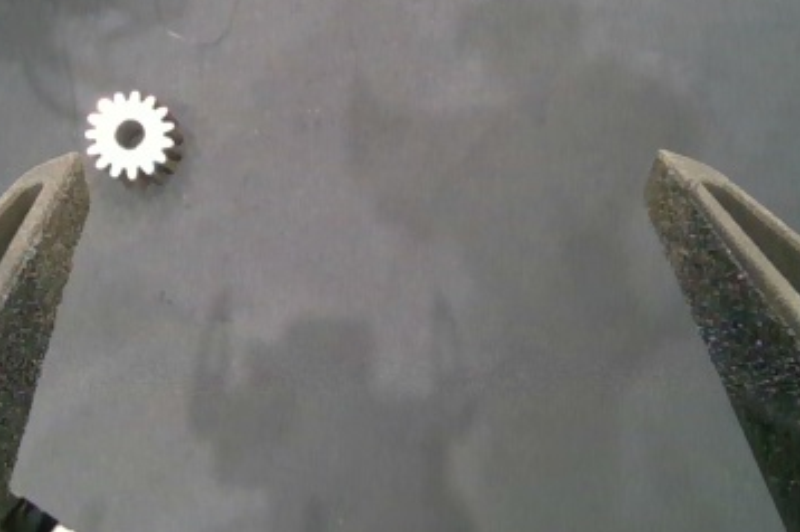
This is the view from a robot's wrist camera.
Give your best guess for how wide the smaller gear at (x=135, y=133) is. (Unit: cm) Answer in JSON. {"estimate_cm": 4.4}
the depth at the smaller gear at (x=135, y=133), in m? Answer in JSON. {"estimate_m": 0.355}
